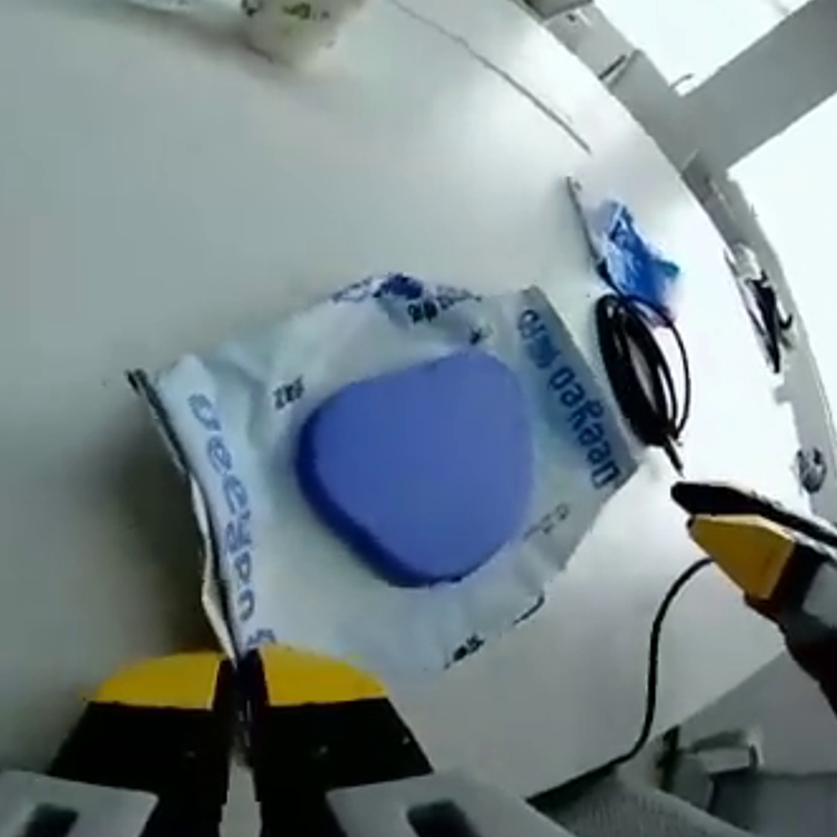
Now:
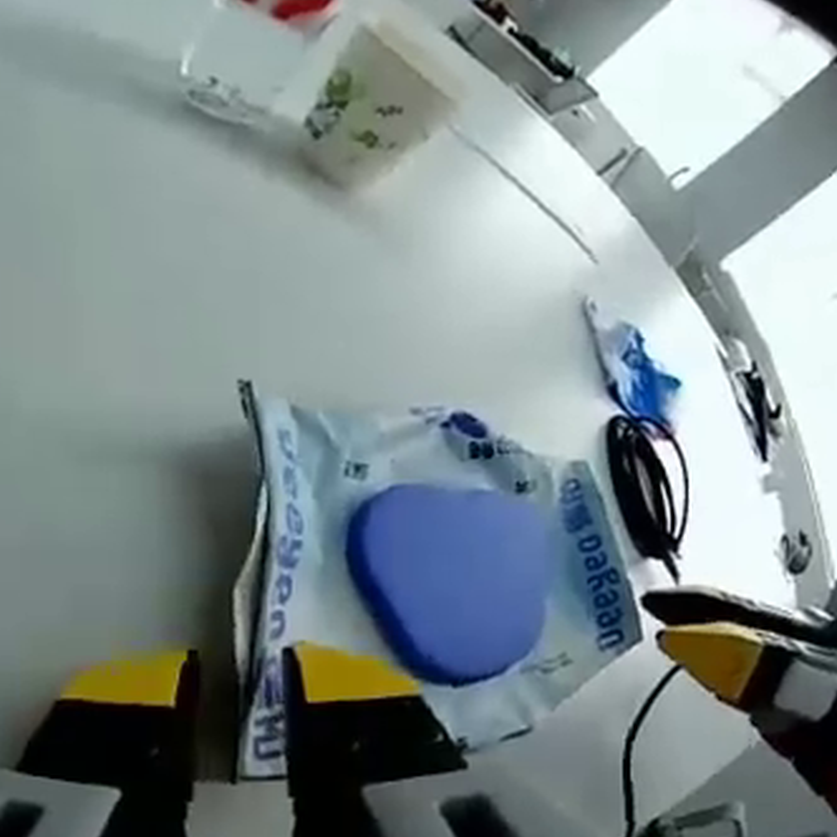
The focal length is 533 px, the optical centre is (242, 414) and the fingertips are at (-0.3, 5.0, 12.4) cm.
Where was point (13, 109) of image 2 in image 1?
out of view
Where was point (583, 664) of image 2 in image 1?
[581, 508]
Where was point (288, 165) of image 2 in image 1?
[228, 47]
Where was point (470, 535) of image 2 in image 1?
[433, 415]
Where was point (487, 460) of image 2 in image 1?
[433, 319]
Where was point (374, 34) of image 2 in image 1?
out of view
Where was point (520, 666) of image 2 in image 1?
[519, 536]
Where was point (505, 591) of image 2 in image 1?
[484, 465]
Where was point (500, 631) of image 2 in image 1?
[484, 511]
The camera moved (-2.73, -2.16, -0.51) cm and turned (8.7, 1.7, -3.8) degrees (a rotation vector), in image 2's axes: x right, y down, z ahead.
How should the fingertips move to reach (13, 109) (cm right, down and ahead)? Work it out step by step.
Same point in image 1: out of view, so can't triangulate
Depth ≈ 18.1 cm
Right of the camera ≈ -9.6 cm
Down from the camera ≈ -12.7 cm
From the fingertips = (right, down, depth) - fingertips = (-9.6, -12.7, 18.1) - (-0.3, 5.0, 12.4) = (-9.3, -17.7, 5.7) cm
Between the fingers? no
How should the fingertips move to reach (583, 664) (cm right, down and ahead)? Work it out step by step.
Same point in image 1: (581, 508)
Lens distortion: too large to triangulate
Depth ≈ 17.9 cm
Right of the camera ≈ 14.9 cm
Down from the camera ≈ 10.9 cm
From the fingertips = (right, down, depth) - fingertips = (14.9, 10.9, 17.9) - (-0.3, 5.0, 12.4) = (15.2, 5.9, 5.5) cm
Between the fingers? no
